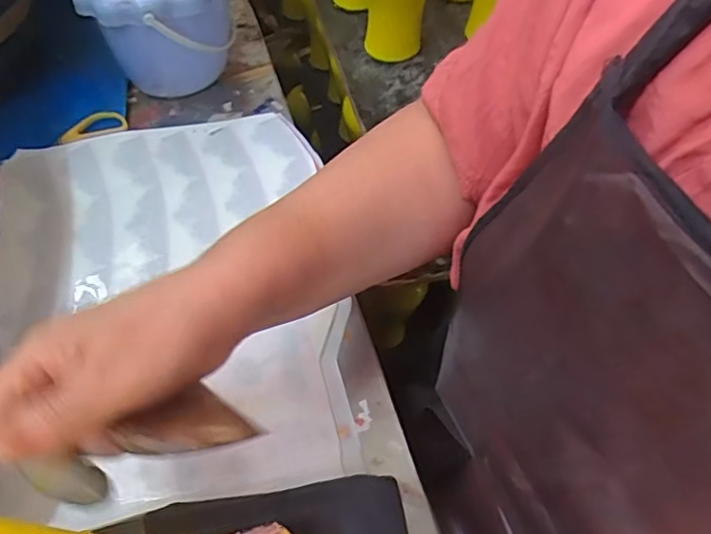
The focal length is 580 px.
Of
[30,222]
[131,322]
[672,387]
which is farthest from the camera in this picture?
[30,222]

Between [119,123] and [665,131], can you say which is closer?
[665,131]

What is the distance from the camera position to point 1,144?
1.739 feet

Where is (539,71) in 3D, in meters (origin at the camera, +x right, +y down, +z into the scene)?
(0.076, -0.082, 0.263)

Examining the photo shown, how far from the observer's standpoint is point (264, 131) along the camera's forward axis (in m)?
0.546

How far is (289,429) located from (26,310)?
9.03 inches

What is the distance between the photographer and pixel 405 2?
0.708m

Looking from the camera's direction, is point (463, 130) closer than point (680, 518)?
No

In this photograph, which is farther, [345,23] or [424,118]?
[345,23]

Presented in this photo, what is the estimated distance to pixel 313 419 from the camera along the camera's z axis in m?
0.371

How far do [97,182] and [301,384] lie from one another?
274mm

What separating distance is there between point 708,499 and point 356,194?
0.204m

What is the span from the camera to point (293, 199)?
0.319m

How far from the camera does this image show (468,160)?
0.338 m

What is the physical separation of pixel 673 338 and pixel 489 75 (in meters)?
0.169

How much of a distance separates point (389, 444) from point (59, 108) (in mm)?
501

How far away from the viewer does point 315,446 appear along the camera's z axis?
35.9cm

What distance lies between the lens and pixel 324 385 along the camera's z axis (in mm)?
387

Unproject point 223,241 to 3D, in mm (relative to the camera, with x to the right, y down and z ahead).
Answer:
(-68, -13, 287)

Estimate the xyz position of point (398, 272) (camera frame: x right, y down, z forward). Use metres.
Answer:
(0.026, 0.004, 0.379)

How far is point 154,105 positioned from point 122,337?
40.5 centimetres

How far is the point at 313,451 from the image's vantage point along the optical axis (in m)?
0.356

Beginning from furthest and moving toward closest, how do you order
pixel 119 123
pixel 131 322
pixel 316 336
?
pixel 119 123 → pixel 316 336 → pixel 131 322
